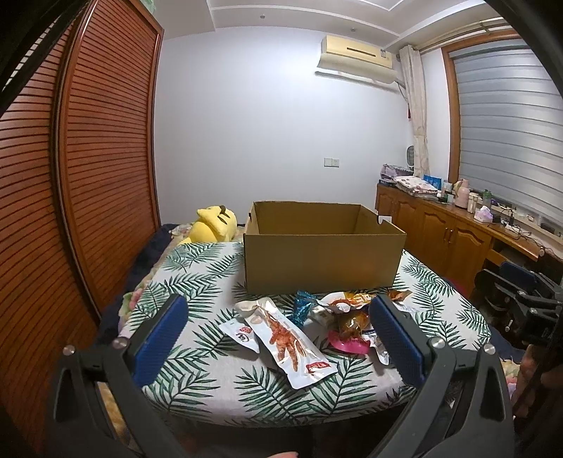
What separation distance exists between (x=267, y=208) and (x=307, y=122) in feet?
5.930

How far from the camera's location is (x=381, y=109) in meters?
1.986

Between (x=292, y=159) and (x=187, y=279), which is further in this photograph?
(x=292, y=159)

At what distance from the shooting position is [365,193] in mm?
2350

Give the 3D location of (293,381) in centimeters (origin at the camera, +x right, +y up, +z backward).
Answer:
(1.7, -16.9, -20.7)

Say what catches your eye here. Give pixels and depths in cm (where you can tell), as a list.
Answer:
- palm-leaf cloth (197,292): 39.0 cm
- yellow plush toy (213,226): 106.2 cm
- orange-brown packet (349,319): 29.1 cm
- white chicken-foot packet (290,340): 26.9 cm
- blue wrapper (302,307): 33.8 cm
- slatted wooden wardrobe (88,158)

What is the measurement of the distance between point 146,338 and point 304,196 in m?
2.293

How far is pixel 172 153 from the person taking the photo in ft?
6.391

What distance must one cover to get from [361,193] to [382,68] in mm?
1523

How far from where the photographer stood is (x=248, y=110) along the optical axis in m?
1.893

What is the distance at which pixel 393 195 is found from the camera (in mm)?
2019

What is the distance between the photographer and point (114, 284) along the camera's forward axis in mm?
698

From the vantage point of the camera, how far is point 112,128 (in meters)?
0.634

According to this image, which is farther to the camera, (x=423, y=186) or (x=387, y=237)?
(x=423, y=186)

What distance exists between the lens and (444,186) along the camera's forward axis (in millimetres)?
1584

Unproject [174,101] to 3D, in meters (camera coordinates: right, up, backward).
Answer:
(-1.090, 1.364, -1.741)

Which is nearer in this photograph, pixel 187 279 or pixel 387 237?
pixel 387 237

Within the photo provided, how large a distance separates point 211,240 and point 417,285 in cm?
91.7
